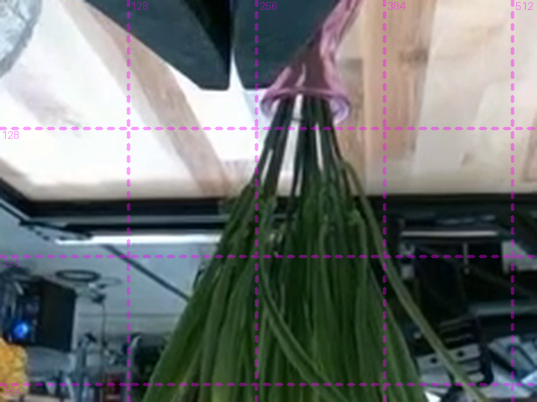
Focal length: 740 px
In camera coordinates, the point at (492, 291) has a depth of 1043 mm.
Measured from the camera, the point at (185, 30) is 83 mm away.
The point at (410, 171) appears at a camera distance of 702 mm.
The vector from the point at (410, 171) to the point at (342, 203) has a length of 439 mm.
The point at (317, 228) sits 273 mm from the camera.
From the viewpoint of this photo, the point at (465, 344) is 1026 mm away.
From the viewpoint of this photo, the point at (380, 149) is 647 mm away.
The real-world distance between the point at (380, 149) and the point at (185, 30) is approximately 575 mm.
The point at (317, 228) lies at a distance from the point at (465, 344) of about 818 mm.
